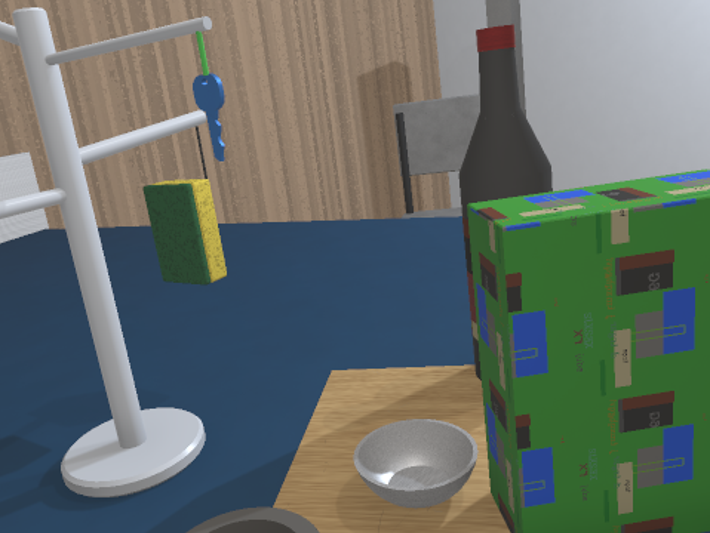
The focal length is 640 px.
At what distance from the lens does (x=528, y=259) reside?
31.9cm

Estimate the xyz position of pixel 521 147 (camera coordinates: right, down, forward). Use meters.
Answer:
(0.131, -0.095, 0.507)

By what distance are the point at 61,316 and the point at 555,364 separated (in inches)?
31.35

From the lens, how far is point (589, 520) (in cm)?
36.5

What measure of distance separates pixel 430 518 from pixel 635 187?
0.785 ft

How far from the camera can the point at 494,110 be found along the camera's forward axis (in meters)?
0.512

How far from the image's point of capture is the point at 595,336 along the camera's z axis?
33.4cm

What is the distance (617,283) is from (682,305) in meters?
0.039

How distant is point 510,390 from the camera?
34.3 cm

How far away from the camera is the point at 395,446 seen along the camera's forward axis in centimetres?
47.0

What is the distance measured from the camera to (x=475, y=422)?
517 millimetres

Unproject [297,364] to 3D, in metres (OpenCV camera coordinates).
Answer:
(-0.060, 0.102, 0.665)

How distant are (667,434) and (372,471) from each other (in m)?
0.191

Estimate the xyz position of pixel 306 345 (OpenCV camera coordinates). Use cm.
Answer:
(-5.5, 8.8, 71.1)

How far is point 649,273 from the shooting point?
32.8 centimetres

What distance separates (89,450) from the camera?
522 mm

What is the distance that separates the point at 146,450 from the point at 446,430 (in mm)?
240

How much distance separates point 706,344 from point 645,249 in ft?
0.216
